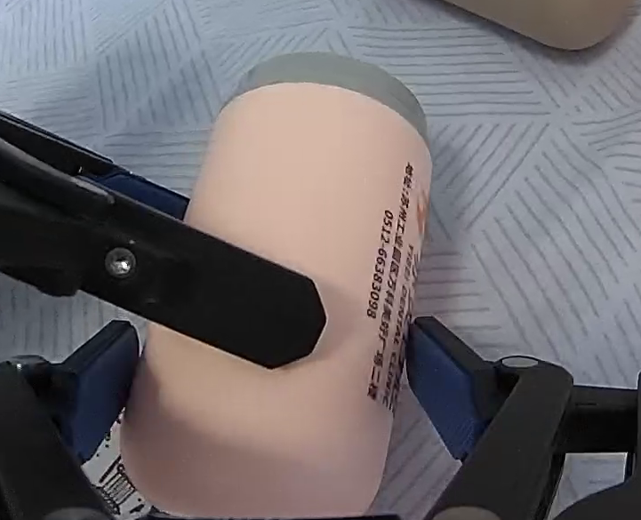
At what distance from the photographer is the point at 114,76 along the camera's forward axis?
0.926 feet

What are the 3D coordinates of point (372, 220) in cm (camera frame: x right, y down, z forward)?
(1.0, -0.8, 13.2)

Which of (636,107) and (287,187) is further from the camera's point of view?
(636,107)

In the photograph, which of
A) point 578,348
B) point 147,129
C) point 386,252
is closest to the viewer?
point 386,252

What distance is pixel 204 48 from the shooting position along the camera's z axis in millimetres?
277

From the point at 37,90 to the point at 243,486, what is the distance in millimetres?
251

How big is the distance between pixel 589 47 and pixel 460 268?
110mm

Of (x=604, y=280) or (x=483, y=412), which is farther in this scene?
(x=604, y=280)

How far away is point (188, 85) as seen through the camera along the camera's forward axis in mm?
265

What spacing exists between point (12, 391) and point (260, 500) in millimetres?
47

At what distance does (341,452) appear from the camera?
11.5 cm

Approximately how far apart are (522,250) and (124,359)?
122 millimetres

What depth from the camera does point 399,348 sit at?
0.432ft

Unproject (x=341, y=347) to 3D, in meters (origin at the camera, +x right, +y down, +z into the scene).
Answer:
(0.004, 0.016, 0.119)

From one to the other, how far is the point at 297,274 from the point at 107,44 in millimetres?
238

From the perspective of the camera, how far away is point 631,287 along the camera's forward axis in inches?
7.03

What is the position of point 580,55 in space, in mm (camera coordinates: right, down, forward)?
(101, -75, 230)

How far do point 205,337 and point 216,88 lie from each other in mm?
172

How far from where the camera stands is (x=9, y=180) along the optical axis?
0.304 ft

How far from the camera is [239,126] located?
0.459ft

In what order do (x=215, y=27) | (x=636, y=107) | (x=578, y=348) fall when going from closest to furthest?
(x=578, y=348) → (x=636, y=107) → (x=215, y=27)

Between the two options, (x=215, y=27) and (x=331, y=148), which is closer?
(x=331, y=148)

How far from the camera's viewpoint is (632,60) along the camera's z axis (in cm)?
22.4
